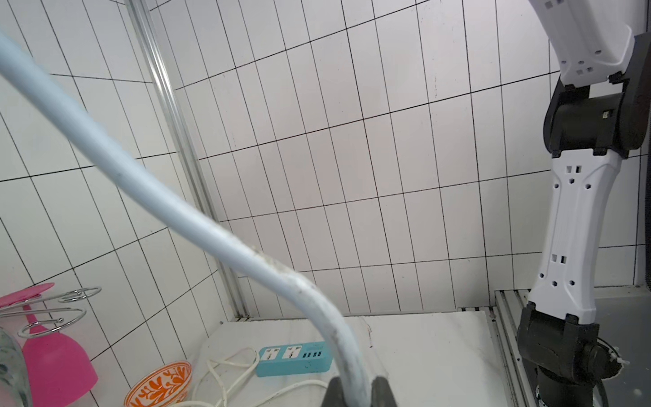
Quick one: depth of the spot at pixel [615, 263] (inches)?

21.6 inches, roughly.

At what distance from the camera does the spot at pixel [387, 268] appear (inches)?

The spot at pixel [387, 268] sits about 28.4 inches away.

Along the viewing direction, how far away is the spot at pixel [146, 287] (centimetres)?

67.6 centimetres or so.

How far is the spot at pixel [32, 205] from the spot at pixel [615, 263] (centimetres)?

Estimated: 105.2 centimetres.

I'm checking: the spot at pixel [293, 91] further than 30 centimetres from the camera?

Yes.

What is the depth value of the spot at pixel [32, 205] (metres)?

Estimated at 0.533 metres.

